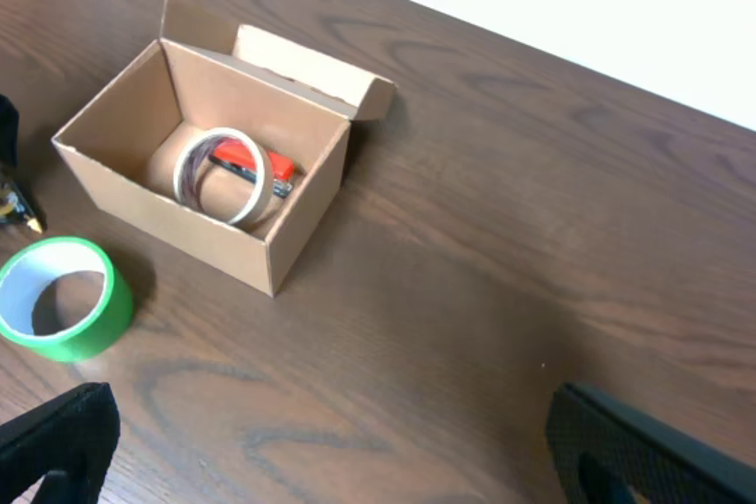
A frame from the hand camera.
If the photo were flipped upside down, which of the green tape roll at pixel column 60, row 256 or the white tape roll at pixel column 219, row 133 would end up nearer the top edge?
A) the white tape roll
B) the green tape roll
B
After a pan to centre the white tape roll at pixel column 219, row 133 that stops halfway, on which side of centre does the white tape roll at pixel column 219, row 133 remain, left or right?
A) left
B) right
A
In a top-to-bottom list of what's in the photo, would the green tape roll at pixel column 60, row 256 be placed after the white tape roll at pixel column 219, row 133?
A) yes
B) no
A
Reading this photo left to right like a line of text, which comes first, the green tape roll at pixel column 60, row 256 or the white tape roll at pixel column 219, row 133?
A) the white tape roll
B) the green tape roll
B
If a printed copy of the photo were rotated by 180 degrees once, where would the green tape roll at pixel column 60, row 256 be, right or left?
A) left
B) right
B
